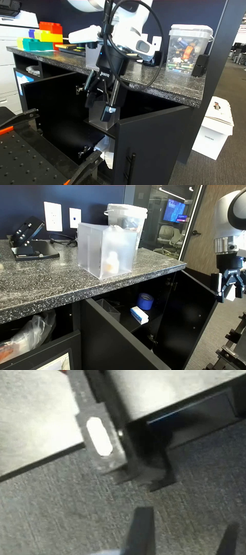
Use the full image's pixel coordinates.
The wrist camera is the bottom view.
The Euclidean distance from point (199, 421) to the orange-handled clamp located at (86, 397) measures 73.7 cm.
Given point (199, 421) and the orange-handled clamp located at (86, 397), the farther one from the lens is point (199, 421).
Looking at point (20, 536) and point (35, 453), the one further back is point (20, 536).
